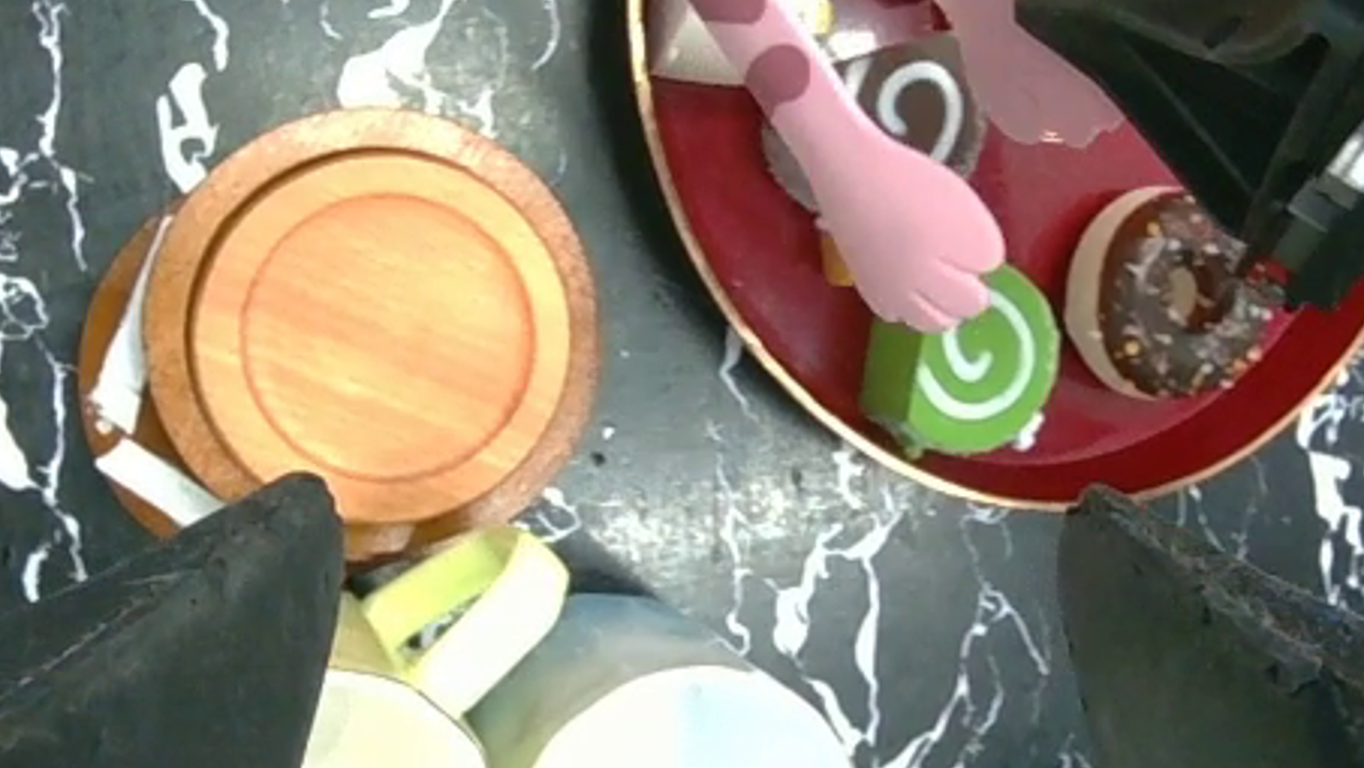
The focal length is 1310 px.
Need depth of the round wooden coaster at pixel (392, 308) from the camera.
31.3 cm
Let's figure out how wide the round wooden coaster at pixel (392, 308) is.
10.6 cm
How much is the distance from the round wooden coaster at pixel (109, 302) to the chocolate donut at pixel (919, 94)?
21.8 cm
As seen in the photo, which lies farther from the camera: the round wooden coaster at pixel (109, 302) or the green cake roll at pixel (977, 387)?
The green cake roll
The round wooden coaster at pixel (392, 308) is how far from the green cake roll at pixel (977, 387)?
16.6 cm
